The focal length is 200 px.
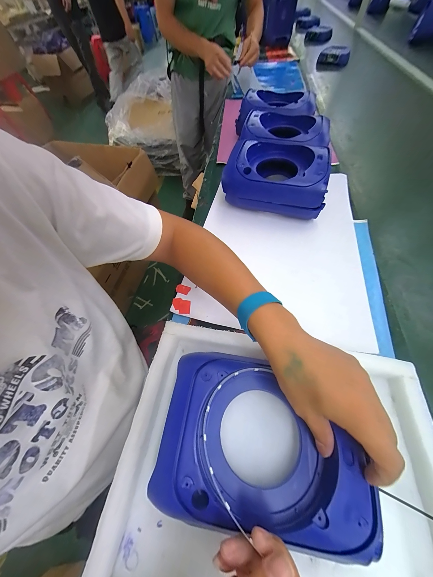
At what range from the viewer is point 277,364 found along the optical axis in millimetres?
207

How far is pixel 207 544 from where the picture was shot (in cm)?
21.1

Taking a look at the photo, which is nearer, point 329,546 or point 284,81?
point 329,546

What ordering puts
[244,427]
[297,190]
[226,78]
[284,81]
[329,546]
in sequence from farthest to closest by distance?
[284,81], [226,78], [297,190], [244,427], [329,546]

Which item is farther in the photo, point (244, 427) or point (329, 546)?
point (244, 427)

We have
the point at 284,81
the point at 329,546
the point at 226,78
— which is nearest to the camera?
the point at 329,546

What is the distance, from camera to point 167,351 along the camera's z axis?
0.292 m

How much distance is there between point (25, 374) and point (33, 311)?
0.064 metres

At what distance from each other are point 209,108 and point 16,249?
129.2 centimetres

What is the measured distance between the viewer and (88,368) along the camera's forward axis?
301 mm

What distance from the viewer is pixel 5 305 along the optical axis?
0.184 metres

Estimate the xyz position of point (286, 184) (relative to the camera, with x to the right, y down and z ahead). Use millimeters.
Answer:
(147, -218, 417)

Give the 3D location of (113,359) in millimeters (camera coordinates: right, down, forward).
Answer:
(-179, 124, 348)

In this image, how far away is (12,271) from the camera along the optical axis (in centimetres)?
18.9

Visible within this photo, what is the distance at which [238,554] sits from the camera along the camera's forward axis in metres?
0.159

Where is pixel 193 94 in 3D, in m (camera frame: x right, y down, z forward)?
(-0.119, -1.021, 1.048)

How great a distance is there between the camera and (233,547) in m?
0.161

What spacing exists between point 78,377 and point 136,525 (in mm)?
183

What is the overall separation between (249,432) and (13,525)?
0.824 feet

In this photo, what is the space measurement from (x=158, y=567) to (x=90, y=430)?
0.170 meters

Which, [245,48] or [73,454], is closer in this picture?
[73,454]

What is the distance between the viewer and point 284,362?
202 millimetres

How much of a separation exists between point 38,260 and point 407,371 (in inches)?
18.44
